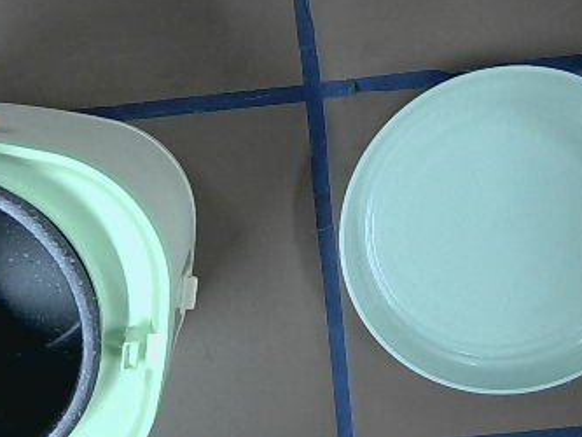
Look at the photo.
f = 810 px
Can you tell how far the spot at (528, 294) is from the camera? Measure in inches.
20.0

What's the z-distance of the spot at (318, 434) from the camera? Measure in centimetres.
54.3

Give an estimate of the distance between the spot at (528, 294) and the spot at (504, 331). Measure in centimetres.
2.8

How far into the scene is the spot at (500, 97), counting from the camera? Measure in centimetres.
47.0

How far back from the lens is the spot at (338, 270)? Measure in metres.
0.515

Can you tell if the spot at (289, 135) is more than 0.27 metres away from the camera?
Yes

